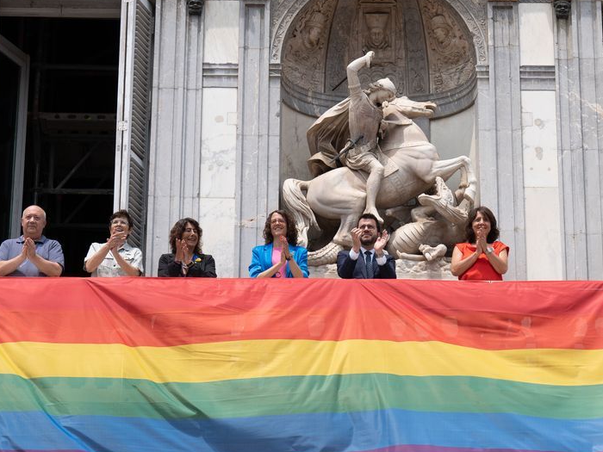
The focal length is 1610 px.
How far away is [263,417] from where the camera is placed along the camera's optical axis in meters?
14.9

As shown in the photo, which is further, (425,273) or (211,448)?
(425,273)

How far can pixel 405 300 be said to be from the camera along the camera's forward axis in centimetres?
1545

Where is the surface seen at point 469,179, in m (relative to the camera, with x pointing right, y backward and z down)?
(1.98, -19.01, -0.55)

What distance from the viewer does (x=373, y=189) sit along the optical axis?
19.2 m

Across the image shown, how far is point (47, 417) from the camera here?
14.9 m

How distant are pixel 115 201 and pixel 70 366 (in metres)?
3.58

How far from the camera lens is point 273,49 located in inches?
765

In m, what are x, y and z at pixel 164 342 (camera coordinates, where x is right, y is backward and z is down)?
(-1.30, -15.33, 1.10)

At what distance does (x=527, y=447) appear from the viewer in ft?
48.0

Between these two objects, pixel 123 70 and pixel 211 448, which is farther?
pixel 123 70

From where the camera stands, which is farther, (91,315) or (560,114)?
(560,114)

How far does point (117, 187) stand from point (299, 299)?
380 centimetres

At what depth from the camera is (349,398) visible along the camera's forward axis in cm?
1490

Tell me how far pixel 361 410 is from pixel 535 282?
2.22 meters

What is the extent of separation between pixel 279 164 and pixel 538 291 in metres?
4.59

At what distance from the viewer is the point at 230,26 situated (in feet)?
63.8

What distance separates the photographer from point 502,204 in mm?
18530

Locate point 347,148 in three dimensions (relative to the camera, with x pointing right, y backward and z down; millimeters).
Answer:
(557, -19462, -938)

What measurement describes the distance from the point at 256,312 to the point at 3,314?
2400mm

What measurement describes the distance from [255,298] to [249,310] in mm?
140
